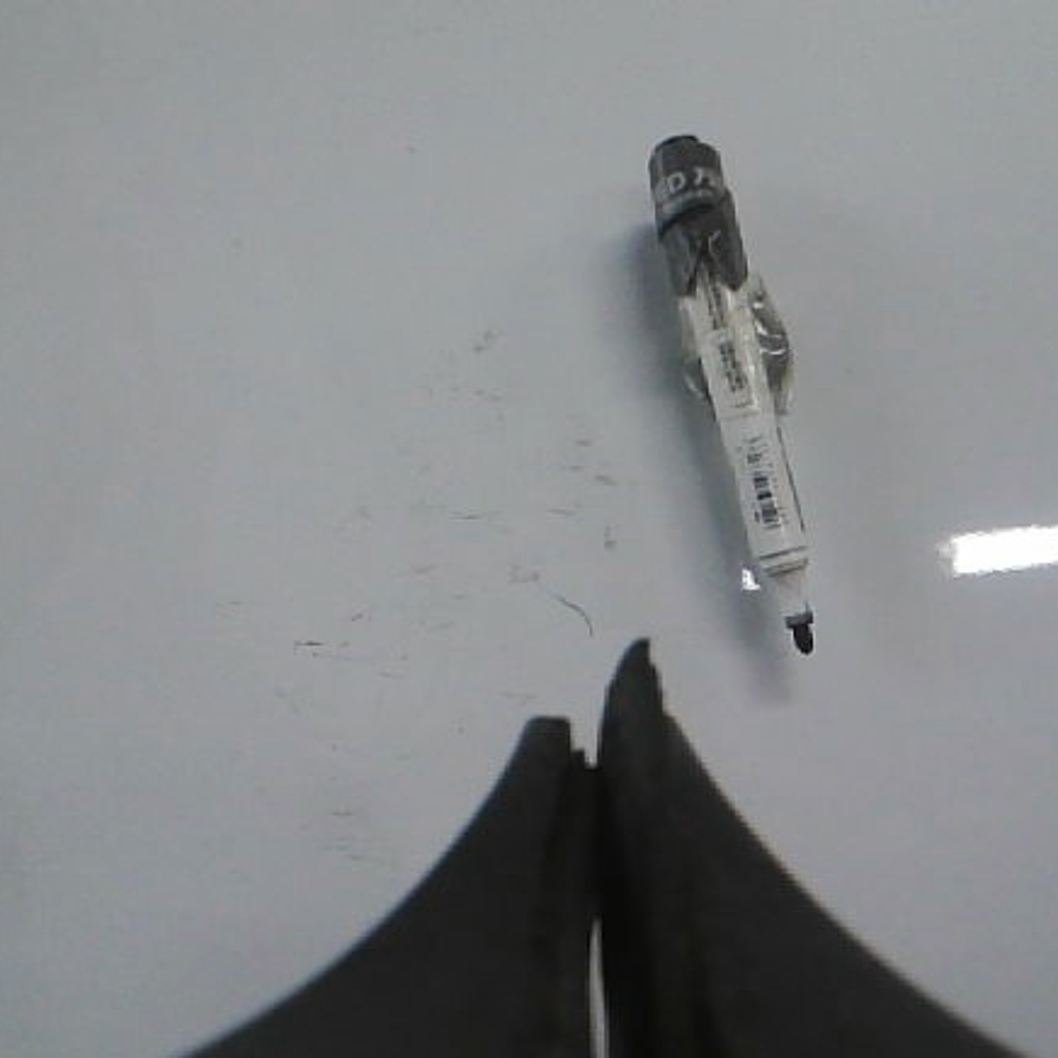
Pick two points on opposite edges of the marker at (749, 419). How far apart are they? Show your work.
Actual span ~ 13.6 cm
Opposite edges: (690, 137), (799, 650)
Span in the image = sqrt((799 - 690)**2 + (650 - 137)**2) = 524 px
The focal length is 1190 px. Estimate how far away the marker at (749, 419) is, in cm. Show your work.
Distance = focal length * actual span / span in the image = 1190 * 13.6 / 524 = 30.9 cm
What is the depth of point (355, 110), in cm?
35.0
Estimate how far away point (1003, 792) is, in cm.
31.5
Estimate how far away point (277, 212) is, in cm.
34.7
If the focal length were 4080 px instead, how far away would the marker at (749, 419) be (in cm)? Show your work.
Distance = focal length * actual span / span in the image = 4080 * 13.6 / 524 = 105.9 cm
